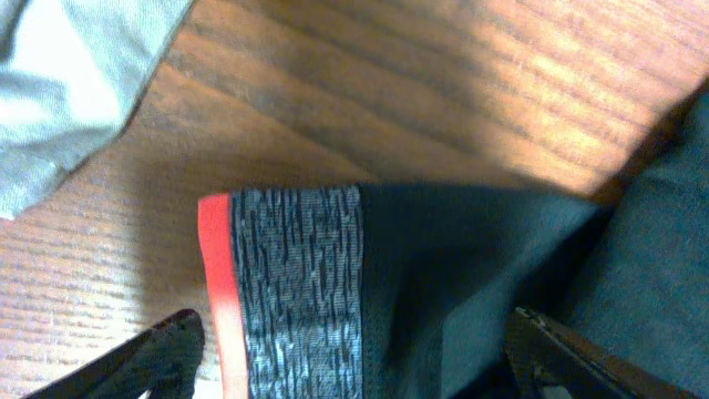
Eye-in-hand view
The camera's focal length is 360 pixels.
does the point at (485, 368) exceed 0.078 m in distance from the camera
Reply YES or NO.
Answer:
YES
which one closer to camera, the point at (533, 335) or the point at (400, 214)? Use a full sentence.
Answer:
Comparing how far the point at (533, 335) and the point at (400, 214) are from the camera, the nearer is the point at (533, 335).
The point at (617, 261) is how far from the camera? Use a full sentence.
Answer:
In this image, the depth of the point at (617, 261) is roughly 0.132 m.
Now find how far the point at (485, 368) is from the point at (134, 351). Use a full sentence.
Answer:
The estimated distance from the point at (485, 368) to the point at (134, 351) is 0.113 m.
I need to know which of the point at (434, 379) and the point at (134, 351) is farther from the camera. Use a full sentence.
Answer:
Of the pair the point at (434, 379) and the point at (134, 351), the one farther out is the point at (434, 379).
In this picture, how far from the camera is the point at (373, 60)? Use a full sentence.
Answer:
From the viewpoint of this photo, the point at (373, 60) is 0.122 m away.
